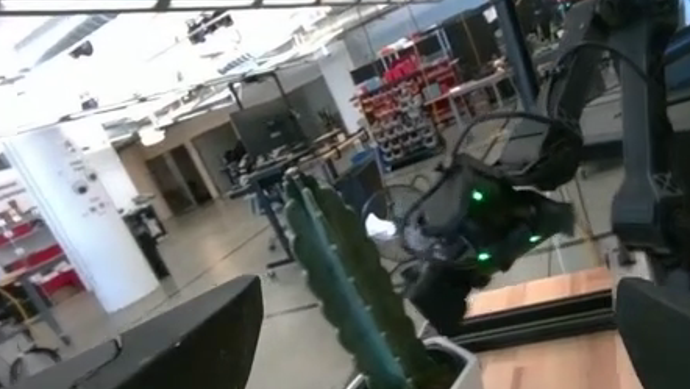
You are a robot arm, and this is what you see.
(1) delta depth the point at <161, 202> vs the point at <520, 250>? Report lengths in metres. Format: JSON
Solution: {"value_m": 5.37}
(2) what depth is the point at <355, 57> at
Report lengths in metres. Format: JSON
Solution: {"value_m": 5.61}
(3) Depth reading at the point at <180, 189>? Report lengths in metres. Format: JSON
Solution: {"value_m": 5.92}
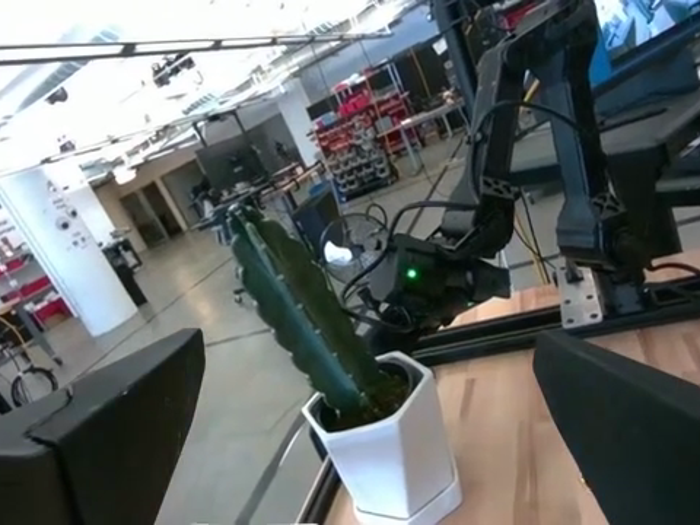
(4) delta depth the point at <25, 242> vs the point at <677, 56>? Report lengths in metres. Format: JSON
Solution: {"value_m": 3.98}
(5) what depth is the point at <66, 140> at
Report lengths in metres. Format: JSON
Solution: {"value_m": 5.11}
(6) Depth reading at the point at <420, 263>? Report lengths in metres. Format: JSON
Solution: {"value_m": 0.51}
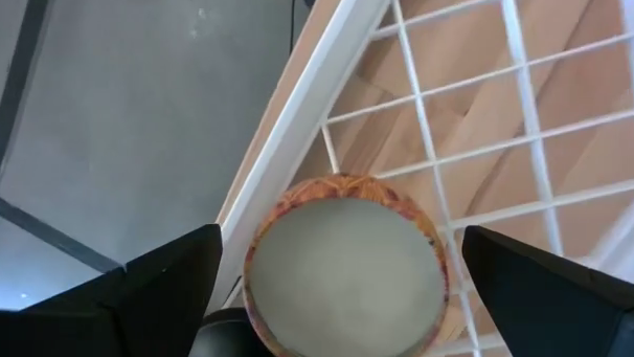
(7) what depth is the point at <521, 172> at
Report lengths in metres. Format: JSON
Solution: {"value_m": 0.26}
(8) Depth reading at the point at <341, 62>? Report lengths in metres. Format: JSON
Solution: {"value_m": 0.25}
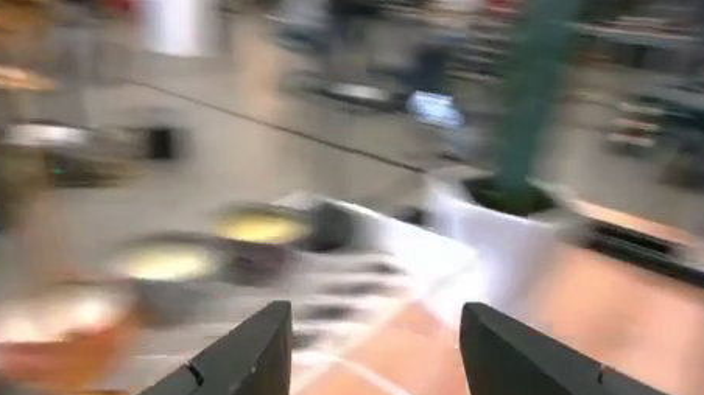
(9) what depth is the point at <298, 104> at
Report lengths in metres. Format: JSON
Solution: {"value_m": 4.45}
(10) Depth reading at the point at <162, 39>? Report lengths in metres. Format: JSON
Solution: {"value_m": 4.69}
